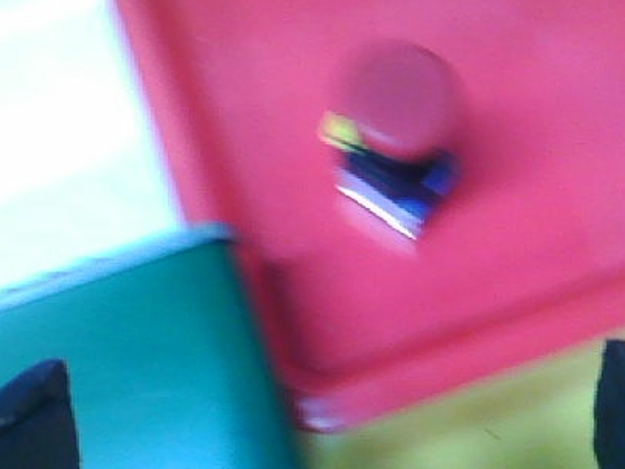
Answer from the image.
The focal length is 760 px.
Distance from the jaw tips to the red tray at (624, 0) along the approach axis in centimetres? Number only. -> 24.4
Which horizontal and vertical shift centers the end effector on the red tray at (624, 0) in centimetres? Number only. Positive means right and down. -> (12.3, -3.5)
